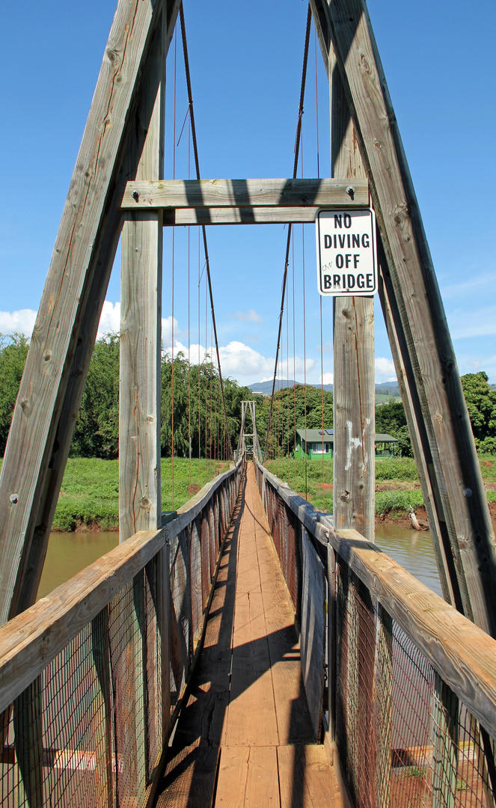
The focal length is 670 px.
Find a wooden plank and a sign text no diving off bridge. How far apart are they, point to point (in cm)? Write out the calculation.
Wooden plank: at (143, 319), depth: about 360.7 cm
Sign text no diving off bridge: at (346, 252), depth: about 356.4 cm
Offset across the image: about 113.5 cm
Depth offset = 360.7 - 356.4 = 4.3 cm
Straight-line distance = sqrt(offset across the image^2 + depth offset^2) = sqrt(113.5^2 + 4.3^2) = 113.6 cm
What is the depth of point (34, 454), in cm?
330.5
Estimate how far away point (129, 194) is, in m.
3.610
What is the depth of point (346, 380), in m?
3.628
